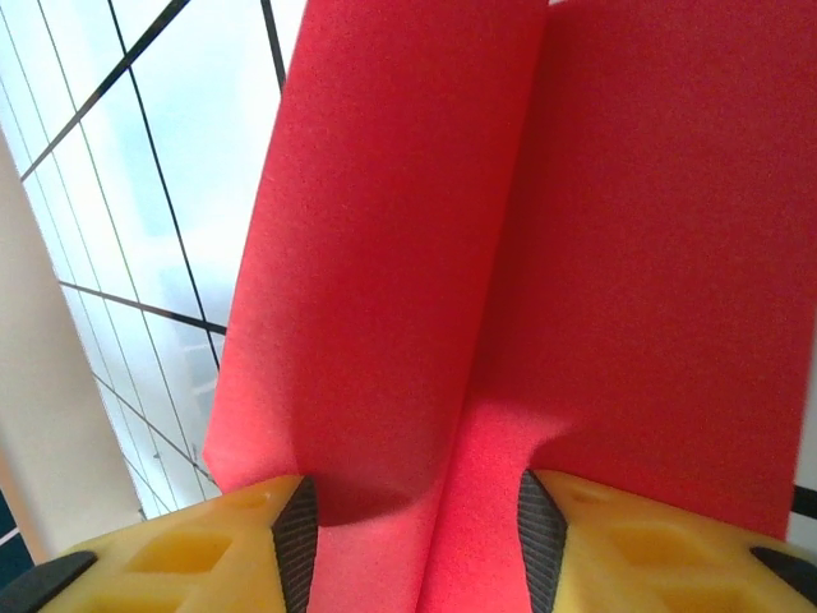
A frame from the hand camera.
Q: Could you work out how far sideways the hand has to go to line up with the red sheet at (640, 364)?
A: 31 millimeters to the right
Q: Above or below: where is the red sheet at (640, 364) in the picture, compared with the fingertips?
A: above
